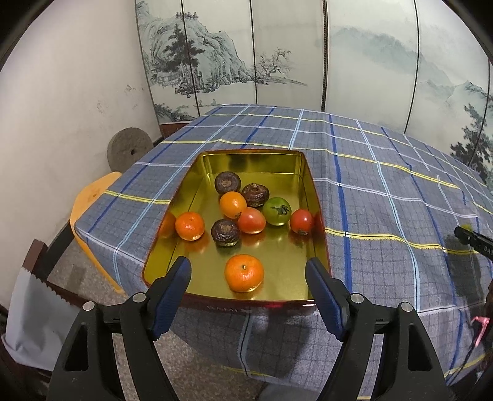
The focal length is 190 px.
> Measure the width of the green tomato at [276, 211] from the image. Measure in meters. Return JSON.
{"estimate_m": 0.035}
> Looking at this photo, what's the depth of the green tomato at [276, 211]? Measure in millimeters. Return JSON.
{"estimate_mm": 223}
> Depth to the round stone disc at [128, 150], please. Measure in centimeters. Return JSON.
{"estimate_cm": 129.0}
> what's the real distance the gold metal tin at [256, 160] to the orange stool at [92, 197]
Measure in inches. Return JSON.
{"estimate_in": 27.9}
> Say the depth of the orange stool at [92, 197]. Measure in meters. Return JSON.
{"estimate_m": 0.590}
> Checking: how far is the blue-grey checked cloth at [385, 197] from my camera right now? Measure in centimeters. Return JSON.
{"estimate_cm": 27.0}
